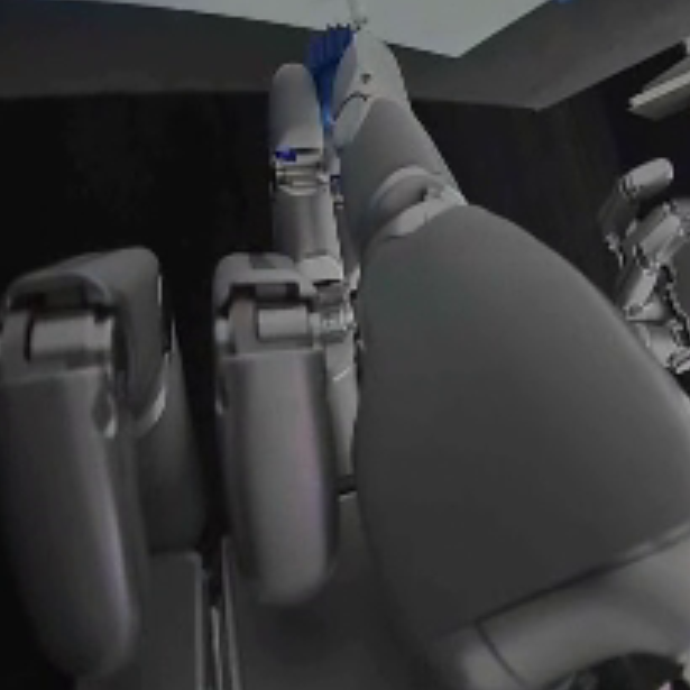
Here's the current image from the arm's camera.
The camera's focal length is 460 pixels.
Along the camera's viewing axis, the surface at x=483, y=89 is 444 millimeters out.
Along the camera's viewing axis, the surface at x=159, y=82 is 236 millimeters out.
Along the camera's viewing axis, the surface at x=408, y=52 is 303 millimeters out.
